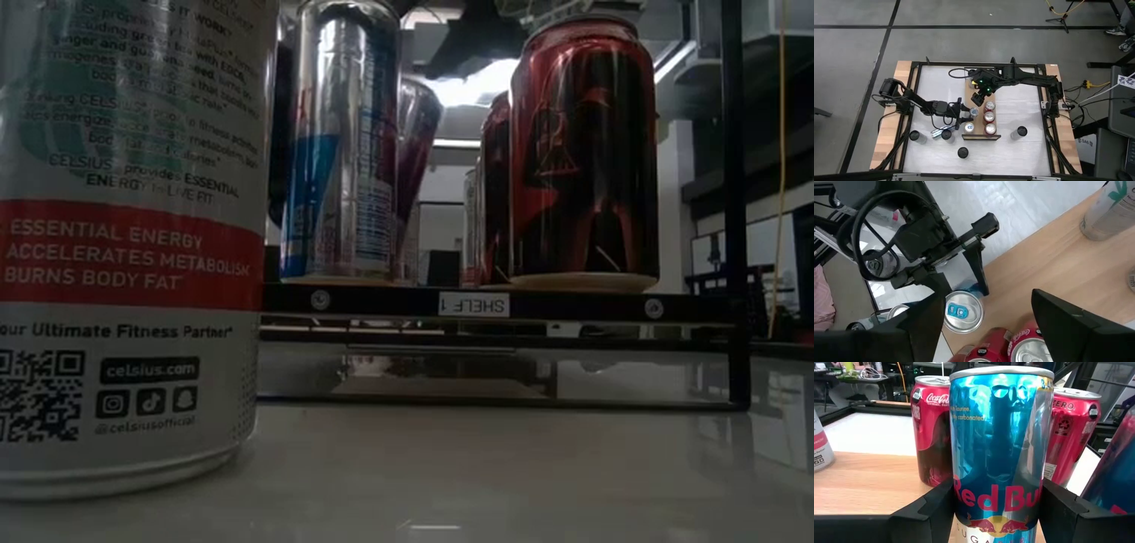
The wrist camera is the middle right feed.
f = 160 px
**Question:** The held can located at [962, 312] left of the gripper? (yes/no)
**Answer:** Yes

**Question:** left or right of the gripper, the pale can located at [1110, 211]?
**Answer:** Right

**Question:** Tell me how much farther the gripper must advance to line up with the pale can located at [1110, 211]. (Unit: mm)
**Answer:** Approximately 95 mm

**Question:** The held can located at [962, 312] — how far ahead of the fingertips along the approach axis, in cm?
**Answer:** Approximately 6.6 cm

